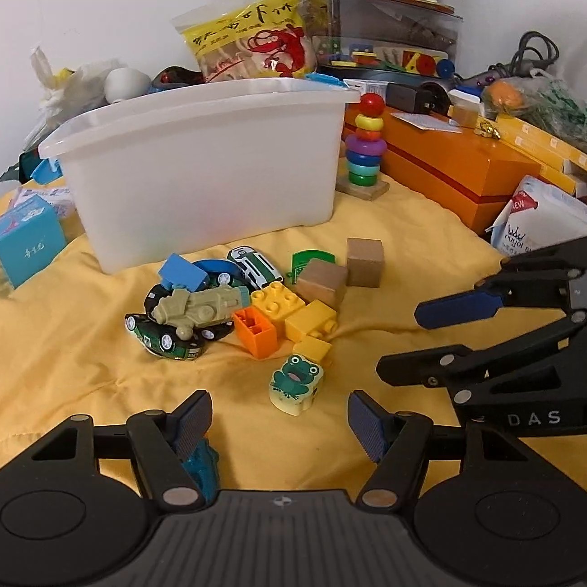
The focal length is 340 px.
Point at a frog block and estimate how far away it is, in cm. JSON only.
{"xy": [293, 386], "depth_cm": 19.0}
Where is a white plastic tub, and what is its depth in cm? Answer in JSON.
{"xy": [183, 170], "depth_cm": 24.2}
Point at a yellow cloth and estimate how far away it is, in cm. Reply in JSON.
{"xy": [9, 361], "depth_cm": 20.5}
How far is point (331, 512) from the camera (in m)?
0.06
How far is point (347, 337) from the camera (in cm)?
22.9
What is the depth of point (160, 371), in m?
0.21
